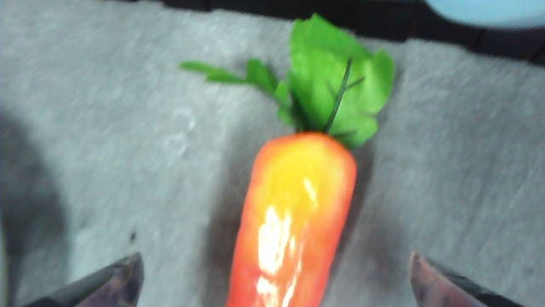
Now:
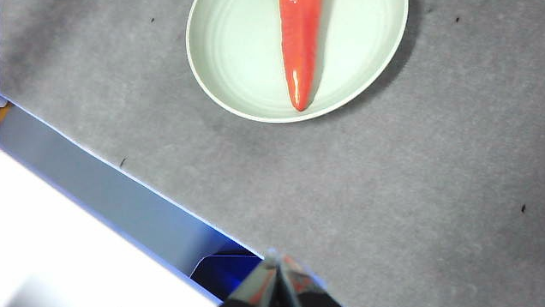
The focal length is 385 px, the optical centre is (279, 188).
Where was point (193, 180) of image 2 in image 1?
out of view
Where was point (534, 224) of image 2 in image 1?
out of view
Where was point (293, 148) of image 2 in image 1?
out of view
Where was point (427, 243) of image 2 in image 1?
out of view
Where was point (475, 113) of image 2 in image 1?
out of view
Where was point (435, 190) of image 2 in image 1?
out of view
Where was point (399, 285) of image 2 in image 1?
out of view
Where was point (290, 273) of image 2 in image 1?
on the gripper
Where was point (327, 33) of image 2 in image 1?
out of view
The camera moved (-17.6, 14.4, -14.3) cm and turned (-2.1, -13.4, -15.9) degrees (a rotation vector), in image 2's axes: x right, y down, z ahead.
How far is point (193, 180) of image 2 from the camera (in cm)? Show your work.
In image 1: out of view, so can't triangulate
Depth ≈ 35.6 cm
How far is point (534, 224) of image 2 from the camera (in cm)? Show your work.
In image 1: out of view, so can't triangulate
Depth ≈ 27.6 cm
